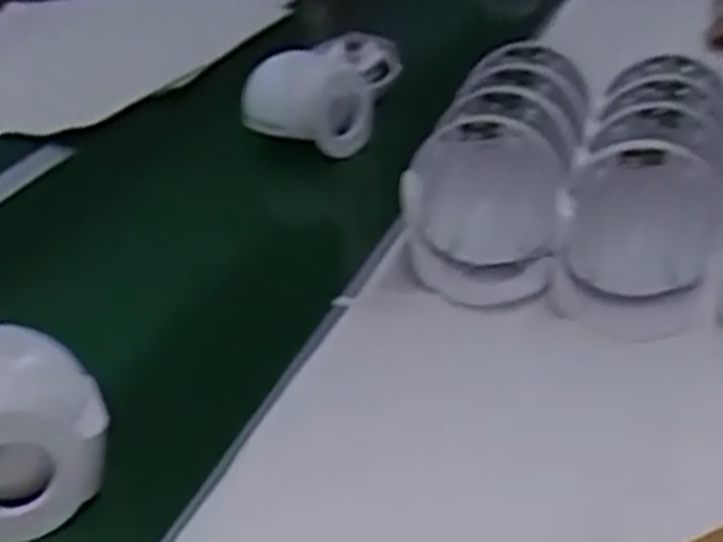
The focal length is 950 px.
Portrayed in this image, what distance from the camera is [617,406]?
2.291ft

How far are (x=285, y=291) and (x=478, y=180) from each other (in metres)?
0.538

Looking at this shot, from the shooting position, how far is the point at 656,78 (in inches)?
26.93

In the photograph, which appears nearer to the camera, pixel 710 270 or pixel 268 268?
pixel 710 270

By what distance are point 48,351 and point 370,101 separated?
1.585ft

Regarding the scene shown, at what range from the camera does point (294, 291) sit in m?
1.174

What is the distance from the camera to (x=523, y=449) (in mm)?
736

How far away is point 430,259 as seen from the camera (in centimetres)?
70.6

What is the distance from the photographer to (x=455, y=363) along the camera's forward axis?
706 mm

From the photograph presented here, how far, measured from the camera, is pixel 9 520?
20.42 inches

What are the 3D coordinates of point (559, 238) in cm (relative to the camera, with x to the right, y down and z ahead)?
(13.3, -2.2, 64.8)

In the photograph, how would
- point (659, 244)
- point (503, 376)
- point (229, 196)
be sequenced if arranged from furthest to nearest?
point (229, 196)
point (503, 376)
point (659, 244)

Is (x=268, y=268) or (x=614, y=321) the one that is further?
(x=268, y=268)

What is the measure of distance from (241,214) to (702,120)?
55.6cm

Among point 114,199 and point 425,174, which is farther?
point 114,199

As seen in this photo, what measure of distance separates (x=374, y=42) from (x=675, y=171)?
1.573 ft

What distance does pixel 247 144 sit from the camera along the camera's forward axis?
986 mm

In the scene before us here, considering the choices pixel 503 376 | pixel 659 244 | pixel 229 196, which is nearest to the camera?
pixel 659 244

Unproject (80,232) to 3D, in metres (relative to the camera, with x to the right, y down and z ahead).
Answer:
(-0.335, -0.046, 1.117)

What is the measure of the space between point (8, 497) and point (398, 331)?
0.973 feet

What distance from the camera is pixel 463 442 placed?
2.442 ft

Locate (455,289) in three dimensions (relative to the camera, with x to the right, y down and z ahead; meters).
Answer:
(0.068, 0.014, 0.696)

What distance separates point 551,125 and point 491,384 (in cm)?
19.4
